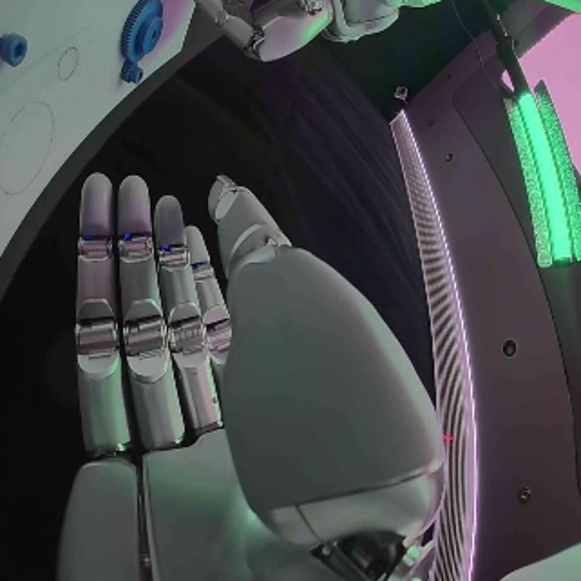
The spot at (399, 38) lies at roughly 2.21 m from the camera.
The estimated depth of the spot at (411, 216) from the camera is 2.33 m.
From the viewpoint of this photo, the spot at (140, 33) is 0.15 m away.
